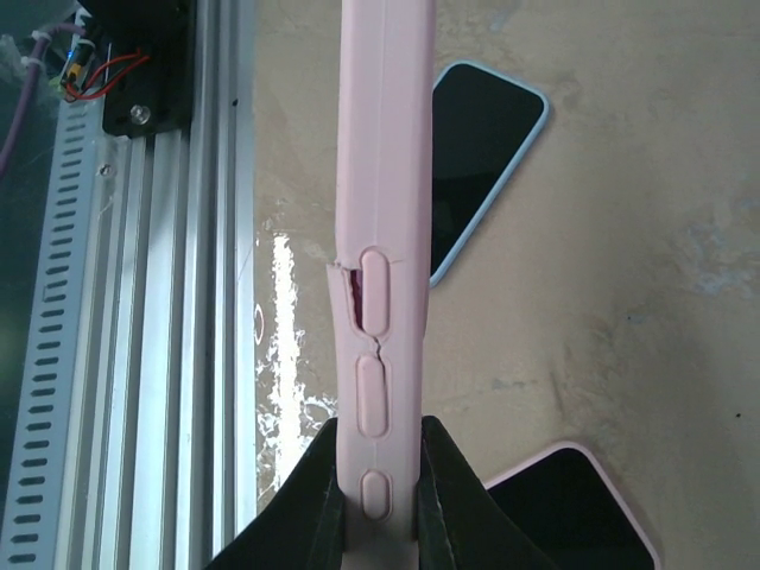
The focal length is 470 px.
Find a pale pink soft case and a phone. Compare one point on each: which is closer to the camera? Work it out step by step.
Pale pink soft case: at (378, 276), depth: about 6.0 cm
Phone: at (489, 115), depth: about 29.6 cm
Compare the depths: 6.0 < 29.6
Closer to the camera: pale pink soft case
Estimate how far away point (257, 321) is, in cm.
30.0
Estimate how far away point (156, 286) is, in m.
0.322
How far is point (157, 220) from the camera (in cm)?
33.6
